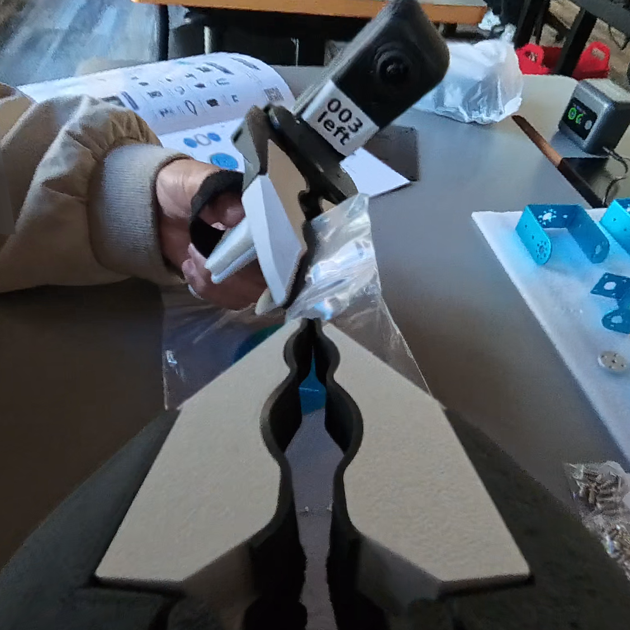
what depth is the spot at x=115, y=476 at
[m] Round it. Reply in plain English.
0.08 meters, roughly.
Camera distance of the spot at x=166, y=324 in m? Round it. Reply in plain English.
Estimated at 0.34 meters.
Given the spot at x=522, y=49 and the spot at x=356, y=138, return the one closer to the camera. Reply in plain English.
The spot at x=356, y=138 is closer.
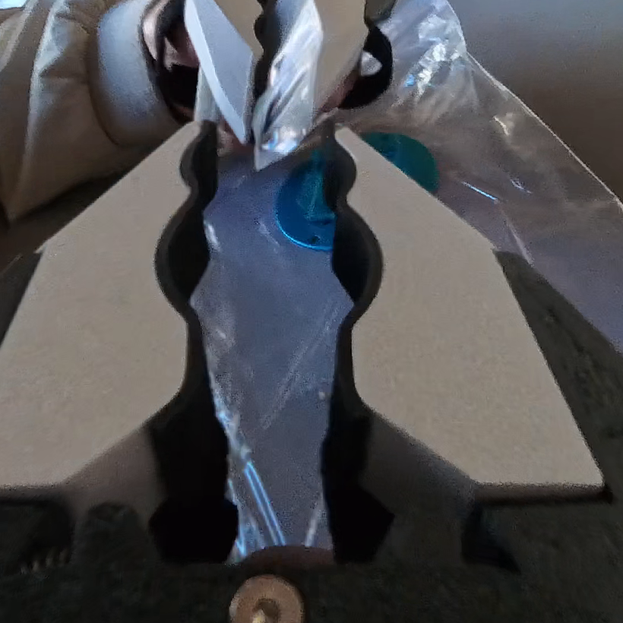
what depth is the spot at x=552, y=294 at
[m] Round it. Reply in plain English.
0.09 meters, roughly.
Camera distance of the spot at x=80, y=204 in m? Round it. Reply in plain English.
Estimated at 0.37 meters.
Given the spot at x=415, y=260 and the spot at x=531, y=438, return the one closer to the camera. Reply in plain English.
The spot at x=531, y=438 is closer.
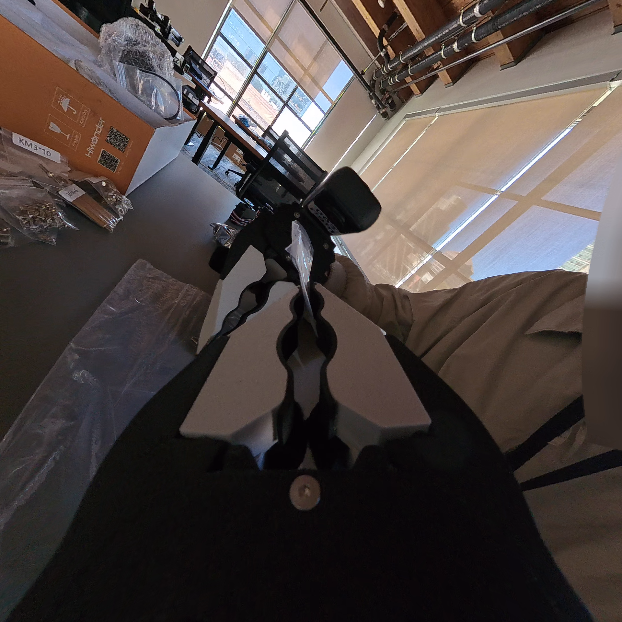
what depth is the spot at x=541, y=611 at
[m] Round it. Reply in plain English.
0.04 meters, roughly.
Camera distance of the spot at x=39, y=445 in m? Round it. Reply in plain English.
Estimated at 0.12 meters.
Given the spot at x=397, y=37 and the spot at x=16, y=255, return the one closer to the camera. Reply in plain English.
The spot at x=16, y=255 is closer.
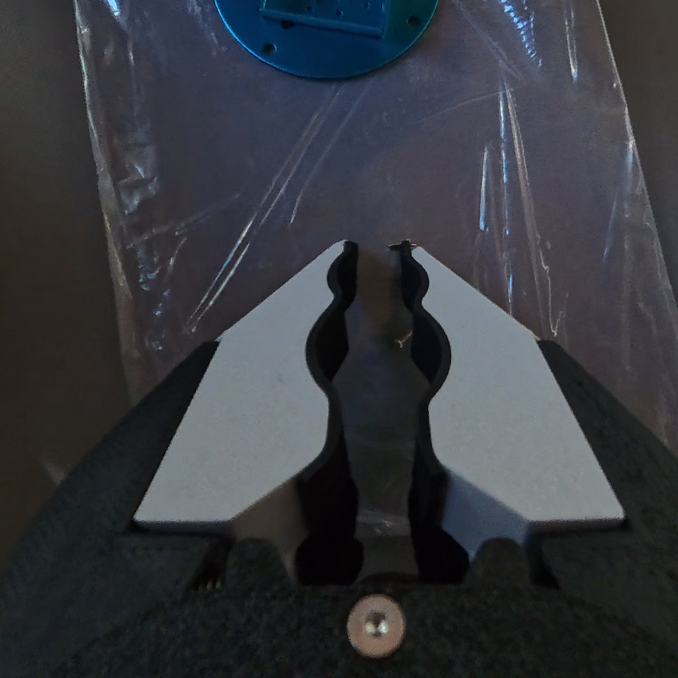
what depth is the spot at x=402, y=286 at
[m] Round it. Reply in plain English.
0.14 meters, roughly.
Camera distance of the spot at x=521, y=414 in m? Round it. Reply in plain English.
Estimated at 0.08 meters.
